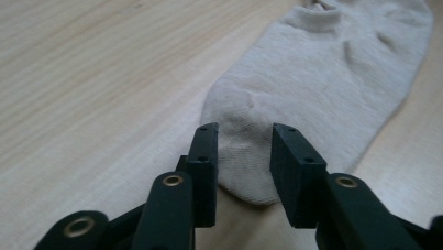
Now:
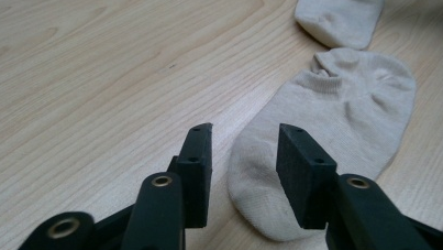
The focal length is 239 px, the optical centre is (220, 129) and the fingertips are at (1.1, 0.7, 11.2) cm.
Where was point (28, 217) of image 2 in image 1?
out of view
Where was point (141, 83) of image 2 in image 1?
[100, 25]
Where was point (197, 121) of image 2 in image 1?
[163, 68]
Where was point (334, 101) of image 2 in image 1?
[331, 42]
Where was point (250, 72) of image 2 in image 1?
[230, 11]
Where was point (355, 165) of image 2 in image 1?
[354, 116]
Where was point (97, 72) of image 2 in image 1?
[49, 13]
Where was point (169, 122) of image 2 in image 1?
[131, 69]
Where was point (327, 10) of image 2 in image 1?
out of view
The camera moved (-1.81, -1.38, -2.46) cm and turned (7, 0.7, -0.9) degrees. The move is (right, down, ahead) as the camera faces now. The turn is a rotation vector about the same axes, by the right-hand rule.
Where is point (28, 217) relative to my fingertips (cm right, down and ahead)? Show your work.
In image 1: out of view, so can't triangulate
Depth ≈ 13.1 cm
Right of the camera ≈ -10.7 cm
Down from the camera ≈ 4.9 cm
From the fingertips = (right, down, depth) − fingertips = (-10.7, 4.9, 13.1) − (1.1, 0.7, 11.2) = (-11.8, 4.2, 1.9) cm
Is that point where the fingertips would close? no
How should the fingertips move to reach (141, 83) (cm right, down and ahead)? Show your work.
In image 1: (100, 25)
Lens distortion: small
Corrected for the turn = (100, 25) rotated by (-7, -0.7, 0.9) degrees = (103, 56)
Shift in x = 103 − 141 = -38 px
Pixels from centre = 103 − 220 = -117 px
Depth = (focal length × move right − pixels from centre × move ahead) / shift = (239 × (-1.81) − (-117) × (-2.46)) / (-38) = (-432.59 − 287.82) / (-38) = -720.41 / (-38) = 19.0 cm
Right of the camera = (x − centre x) × depth / focal length = (141 − 220) × 19.0 / 239 = -6.3 cm
Down from the camera = (y − centre y) × depth / focal length = (83 − 129) × 19.0 / 239 = -3.7 cm
From the fingertips = (right, down, depth) − fingertips = (-6.3, -3.7, 19.0) − (1.1, 0.7, 11.2) = (-7.4, -4.4, 7.8) cm
Is that point where the fingertips would close? no
